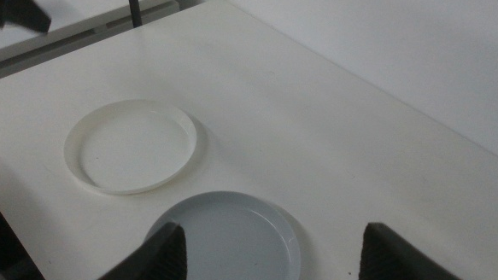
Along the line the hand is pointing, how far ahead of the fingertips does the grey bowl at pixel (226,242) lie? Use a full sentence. Along where the gripper points, the separation between its tips and the grey bowl at pixel (226,242) is 315mm.
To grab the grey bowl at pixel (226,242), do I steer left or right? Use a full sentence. To center on the grey bowl at pixel (226,242), the arm must translate left.
